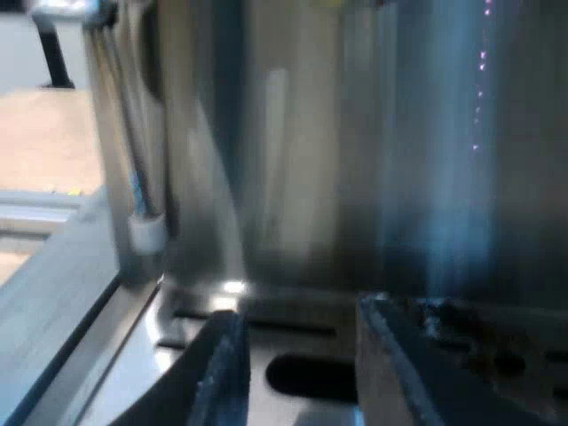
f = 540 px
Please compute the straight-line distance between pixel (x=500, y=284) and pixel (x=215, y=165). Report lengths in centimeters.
11.7
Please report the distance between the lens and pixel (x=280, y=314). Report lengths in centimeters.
21.7
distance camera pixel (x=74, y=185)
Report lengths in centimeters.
43.7
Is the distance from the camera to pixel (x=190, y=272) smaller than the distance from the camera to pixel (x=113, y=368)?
No.
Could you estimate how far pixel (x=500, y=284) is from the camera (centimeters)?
20.7
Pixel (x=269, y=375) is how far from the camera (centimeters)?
19.3
